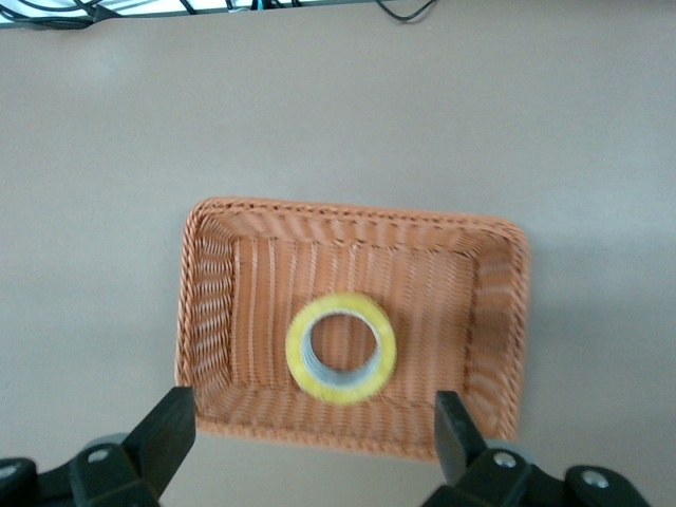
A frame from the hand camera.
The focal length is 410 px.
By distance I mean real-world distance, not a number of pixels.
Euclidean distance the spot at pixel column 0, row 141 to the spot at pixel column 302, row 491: 21.9 in
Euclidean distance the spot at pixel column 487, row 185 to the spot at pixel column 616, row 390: 10.4 in
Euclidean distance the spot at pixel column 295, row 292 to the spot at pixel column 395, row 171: 7.0 in
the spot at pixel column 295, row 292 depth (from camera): 18.5 in
